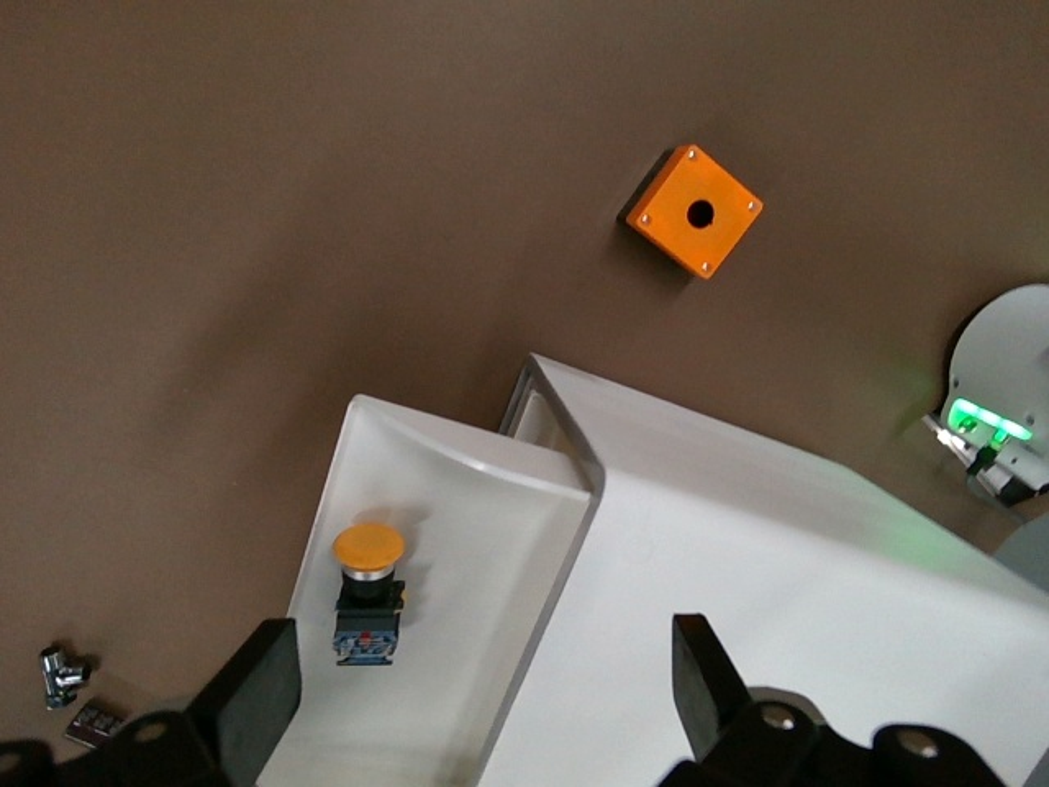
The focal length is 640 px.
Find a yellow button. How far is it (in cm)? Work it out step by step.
Location: (369, 545)
Opposite edges: (333, 547), (404, 547)
Apparent size = 404 - 333 = 71 px
Real size: about 3.9 cm
Distance = focal length * real size / apparent size = 640 * 3.9 / 71 = 35.2 cm
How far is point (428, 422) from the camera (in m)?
0.332
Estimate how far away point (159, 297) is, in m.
0.523
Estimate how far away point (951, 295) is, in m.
0.613
